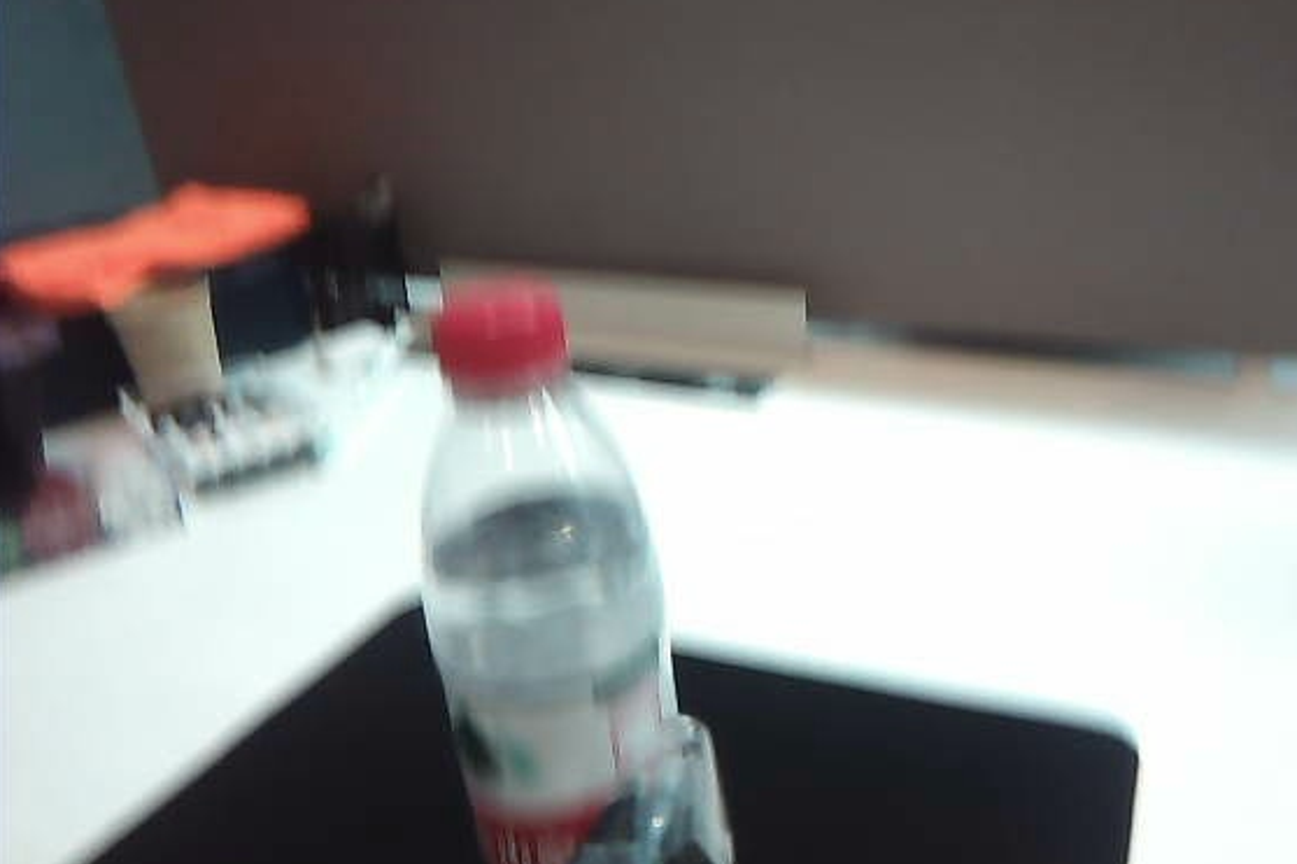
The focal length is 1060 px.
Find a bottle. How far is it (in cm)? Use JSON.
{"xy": [543, 606], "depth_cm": 26.2}
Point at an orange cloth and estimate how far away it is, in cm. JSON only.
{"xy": [203, 227], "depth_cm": 91.5}
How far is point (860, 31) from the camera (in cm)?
73.9
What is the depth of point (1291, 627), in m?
0.487
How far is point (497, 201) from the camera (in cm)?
94.8
